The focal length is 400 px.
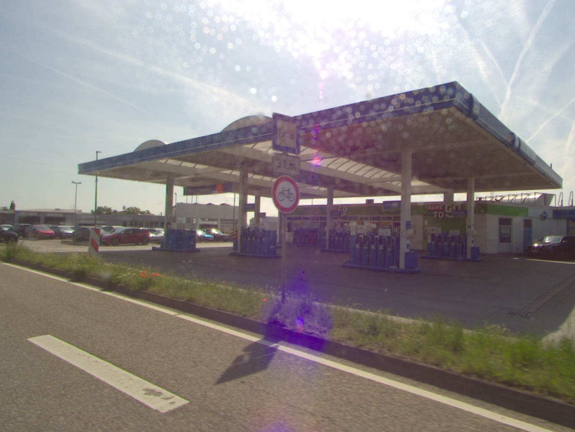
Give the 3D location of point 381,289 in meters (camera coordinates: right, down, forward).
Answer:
(2.82, 2.11, 11.77)

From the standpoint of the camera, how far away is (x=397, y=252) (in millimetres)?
16675

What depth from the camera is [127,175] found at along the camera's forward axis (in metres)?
29.2

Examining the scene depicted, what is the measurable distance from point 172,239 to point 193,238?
209 cm

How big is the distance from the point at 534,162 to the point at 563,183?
10.4m

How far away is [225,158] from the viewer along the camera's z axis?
2077 cm

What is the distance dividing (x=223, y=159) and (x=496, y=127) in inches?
515

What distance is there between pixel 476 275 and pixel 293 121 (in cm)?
1278

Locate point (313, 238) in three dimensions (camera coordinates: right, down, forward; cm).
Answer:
(260, 216, 3900)

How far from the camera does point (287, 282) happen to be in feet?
40.7

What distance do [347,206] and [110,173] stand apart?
20187mm

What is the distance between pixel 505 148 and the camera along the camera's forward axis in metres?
15.6

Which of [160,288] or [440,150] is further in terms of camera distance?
[440,150]

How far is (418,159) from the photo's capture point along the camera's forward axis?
1874cm

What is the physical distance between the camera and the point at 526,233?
99.2 ft

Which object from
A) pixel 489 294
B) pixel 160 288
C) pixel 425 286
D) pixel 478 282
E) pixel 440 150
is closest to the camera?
pixel 160 288

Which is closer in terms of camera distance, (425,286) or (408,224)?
(425,286)

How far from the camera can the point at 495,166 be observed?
19.7m

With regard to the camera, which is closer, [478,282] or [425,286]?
[425,286]

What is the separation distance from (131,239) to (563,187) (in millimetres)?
34912

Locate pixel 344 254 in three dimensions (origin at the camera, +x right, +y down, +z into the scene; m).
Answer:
(3.89, 2.51, 26.87)

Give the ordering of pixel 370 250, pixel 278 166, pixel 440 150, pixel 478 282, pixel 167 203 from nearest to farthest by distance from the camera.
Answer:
pixel 478 282 < pixel 440 150 < pixel 370 250 < pixel 278 166 < pixel 167 203

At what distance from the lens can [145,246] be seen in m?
32.0
